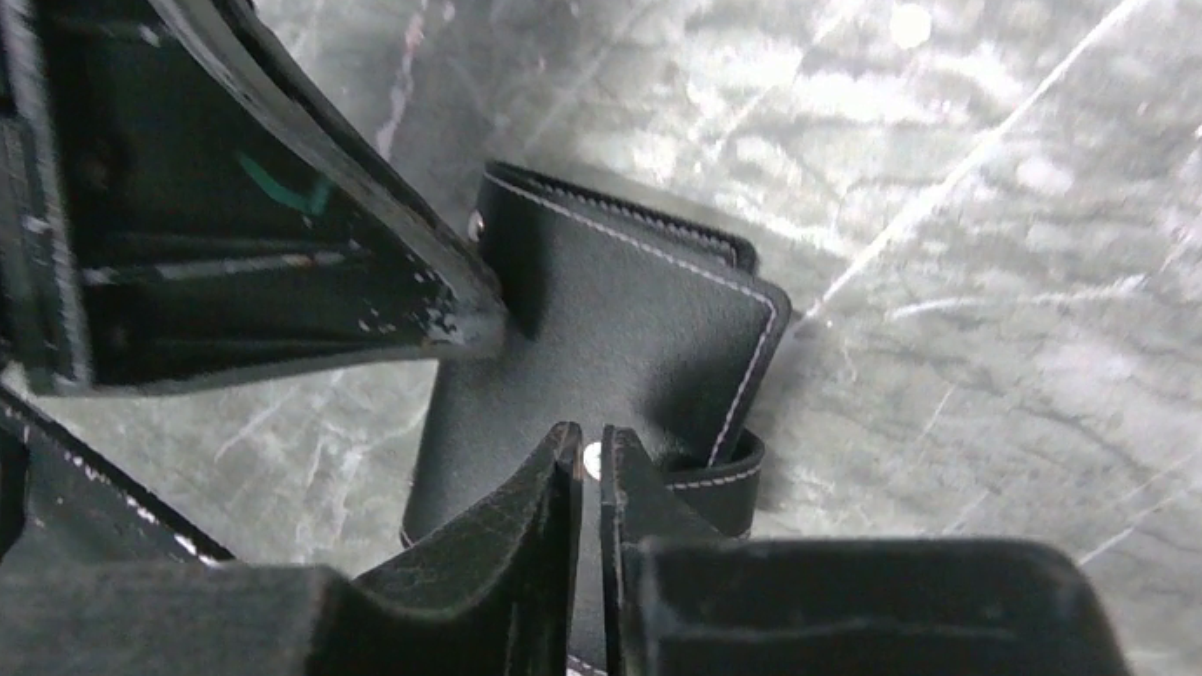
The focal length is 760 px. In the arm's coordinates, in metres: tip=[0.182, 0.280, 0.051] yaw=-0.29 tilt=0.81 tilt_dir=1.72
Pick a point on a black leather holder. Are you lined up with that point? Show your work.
Black leather holder: at (647, 328)
Where the gripper would land, going straight down: (668, 401)
Gap right in the image ~ 0.002 m
Gap up in the image ~ 0.020 m
Image right, in the arm's axes = (cos(yaw), sin(yaw)) = (cos(-0.29), sin(-0.29)) = (0.958, -0.286)
Image up, in the arm's axes = (-sin(yaw), cos(yaw)) = (0.286, 0.958)
Move = gap right * image right + gap up * image up = 0.002 * (0.958, -0.286) + 0.020 * (0.286, 0.958) = (0.008, 0.019) m
Goal = tip + move = (0.182, 0.280) + (0.008, 0.019) = (0.190, 0.299) m
Distance to move = sqrt(0.008**2 + 0.019**2) = 0.021 m
Lined up (within 0.02 m)? 0.021 >= 0.02, so no
